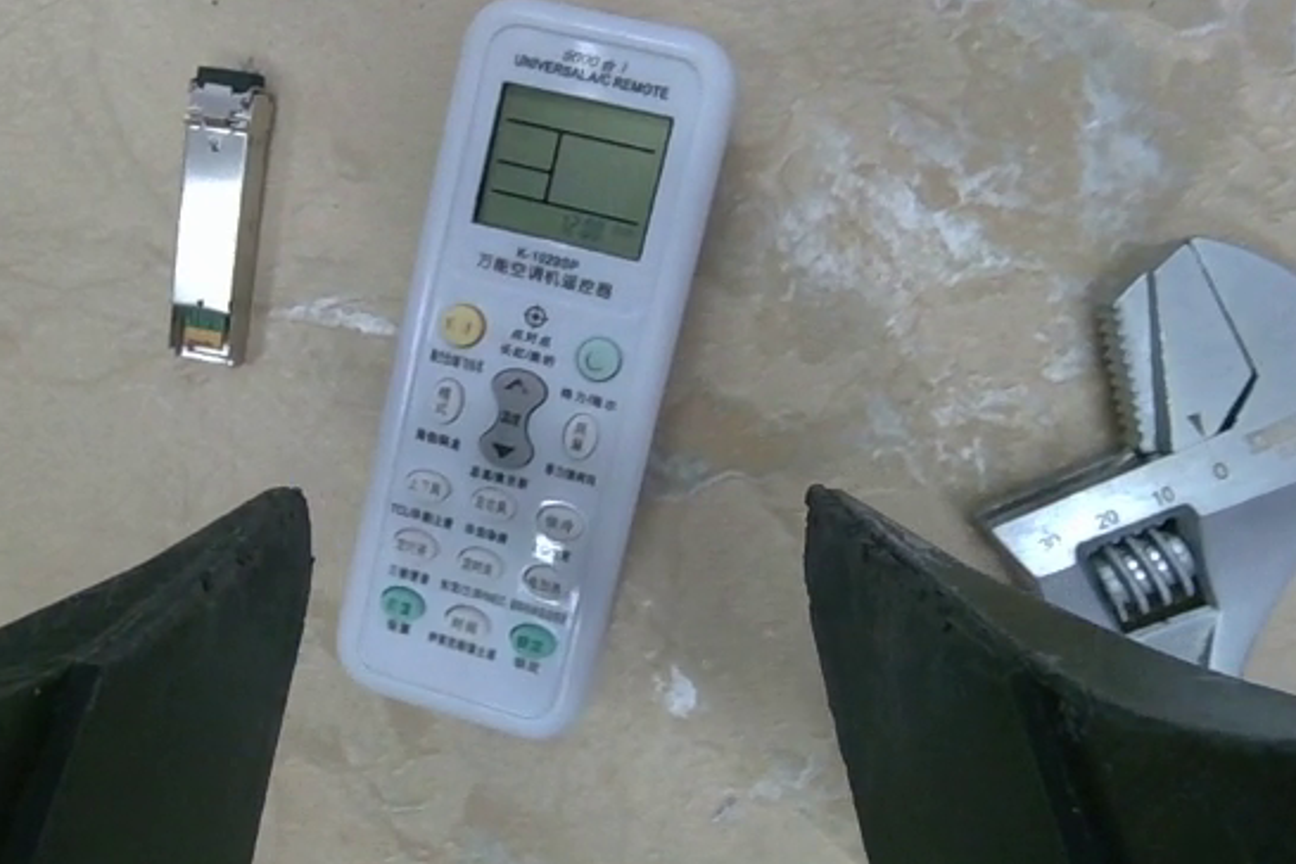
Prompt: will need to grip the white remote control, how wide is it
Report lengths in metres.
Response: 0.049 metres

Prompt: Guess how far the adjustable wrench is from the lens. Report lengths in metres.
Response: 0.173 metres

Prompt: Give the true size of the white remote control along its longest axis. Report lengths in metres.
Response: 0.129 metres

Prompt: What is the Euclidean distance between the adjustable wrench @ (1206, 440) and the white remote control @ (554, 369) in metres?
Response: 0.112 metres

